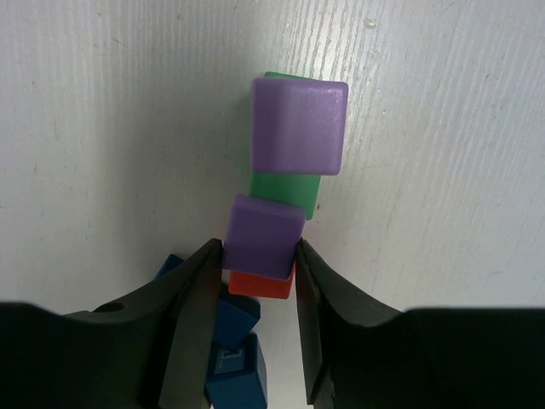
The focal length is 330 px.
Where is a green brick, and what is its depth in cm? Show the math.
Location: (289, 194)
Edges: (250, 187), (316, 198)
Size in pixels = √((316 − 250)² + (198 − 187)²) = 67 px
Physical size ≈ 2.9 cm
Depth = focal length × physical size / size in pixels = 330 × 2.9 / 67 = 14.3 cm
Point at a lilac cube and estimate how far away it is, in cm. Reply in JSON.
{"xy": [300, 127], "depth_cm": 10.5}
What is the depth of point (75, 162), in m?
0.165
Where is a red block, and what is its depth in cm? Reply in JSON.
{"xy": [257, 285], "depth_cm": 15.9}
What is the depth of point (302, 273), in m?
0.112
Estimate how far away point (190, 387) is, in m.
0.091
